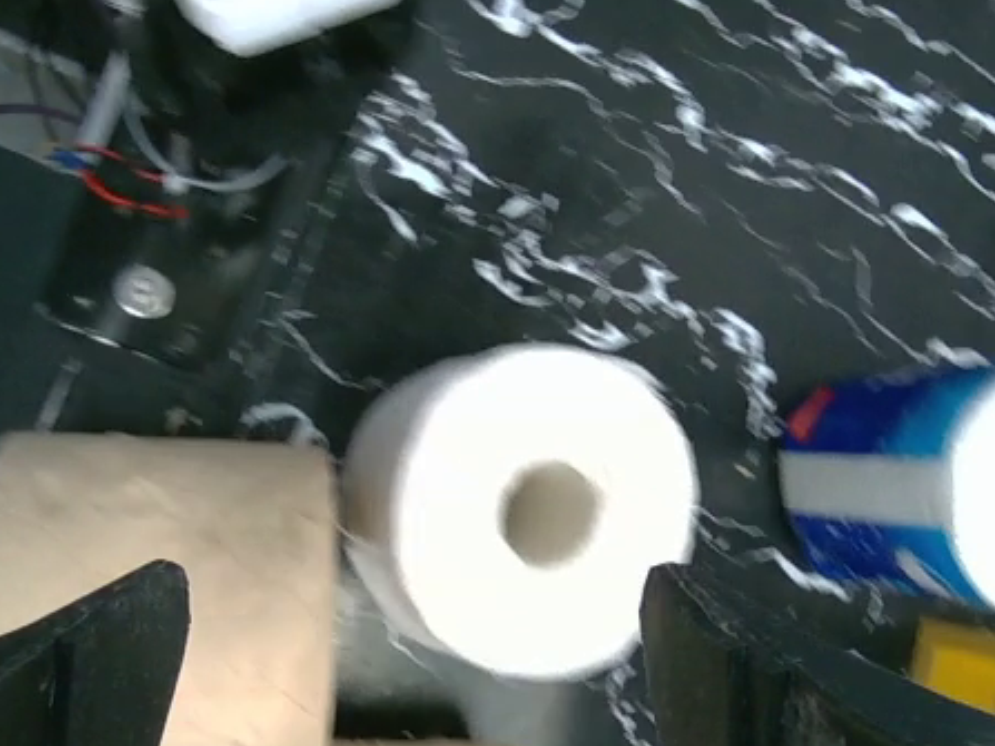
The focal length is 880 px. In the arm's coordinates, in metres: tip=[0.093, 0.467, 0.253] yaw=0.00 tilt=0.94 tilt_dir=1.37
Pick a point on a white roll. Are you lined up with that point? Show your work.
White roll: pixel (521, 482)
Going straight down, the gripper lands at: (313, 546)
Gap right in the picture ~ 0.073 m
Gap up in the picture ~ 0.022 m
Picture right, in the arm's axes = (cos(yaw), sin(yaw)) = (cos(0.00), sin(0.00)) = (1.000, 0.000)
Picture up, in the arm's axes = (-sin(yaw), cos(yaw)) = (0.000, 1.000)
Move = gap right * picture right + gap up * picture up = 0.073 * (1.000, 0.000) + 0.022 * (0.000, 1.000) = (0.073, 0.022) m
Target = tip + move = (0.093, 0.467) + (0.073, 0.022) = (0.166, 0.489) m
Length of the move = sqrt(0.073**2 + 0.022**2) = 0.076 m
Lined up (within 0.02 m)? 0.076 >= 0.02, so no
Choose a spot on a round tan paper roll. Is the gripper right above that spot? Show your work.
Round tan paper roll: pixel (72, 511)
Going straight down, the gripper lands at: (313, 546)
Gap right in the picture ~ -0.071 m
Gap up in the picture ~ 0.011 m
Picture right, in the arm's axes = (cos(yaw), sin(yaw)) = (cos(0.00), sin(0.00)) = (1.000, 0.000)
Picture up, in the arm's axes = (-sin(yaw), cos(yaw)) = (0.000, 1.000)
Move = gap right * picture right + gap up * picture up = -0.071 * (1.000, 0.000) + 0.011 * (0.000, 1.000) = (-0.071, 0.011) m
Target = tip + move = (0.093, 0.467) + (-0.071, 0.011) = (0.022, 0.478) m
Length of the move = sqrt((-0.071)**2 + 0.011**2) = 0.072 m
Lined up (within 0.02 m)? 0.072 >= 0.02, so no
